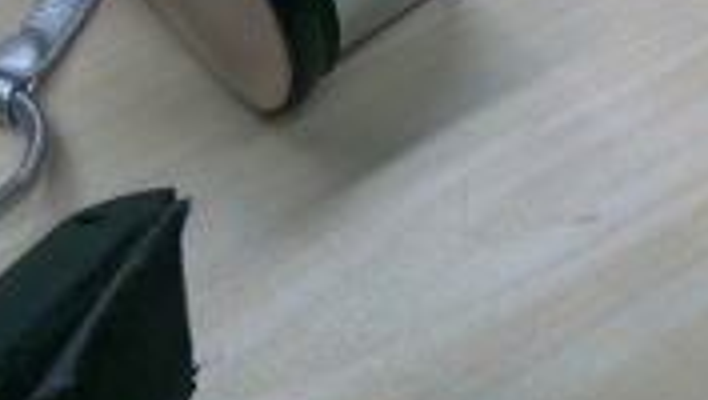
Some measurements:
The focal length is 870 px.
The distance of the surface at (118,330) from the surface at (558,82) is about eleven centimetres.
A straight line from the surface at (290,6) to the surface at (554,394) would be seven centimetres long.
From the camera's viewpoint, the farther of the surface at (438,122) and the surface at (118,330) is the surface at (438,122).
